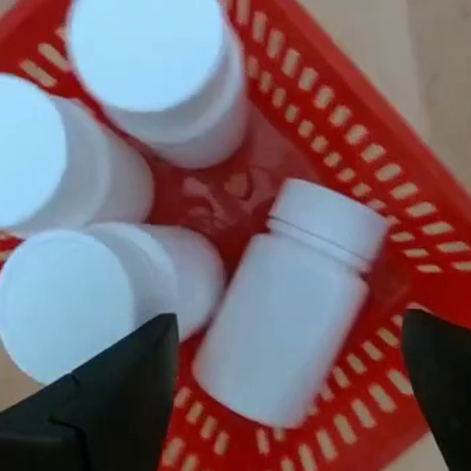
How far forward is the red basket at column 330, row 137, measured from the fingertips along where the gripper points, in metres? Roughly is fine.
0.04 metres.
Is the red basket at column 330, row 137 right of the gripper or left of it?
Right.
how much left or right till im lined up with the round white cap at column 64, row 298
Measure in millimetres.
48 millimetres left.
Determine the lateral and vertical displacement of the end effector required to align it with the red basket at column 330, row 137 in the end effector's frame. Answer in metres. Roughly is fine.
0.02 metres right / 0.04 metres up.
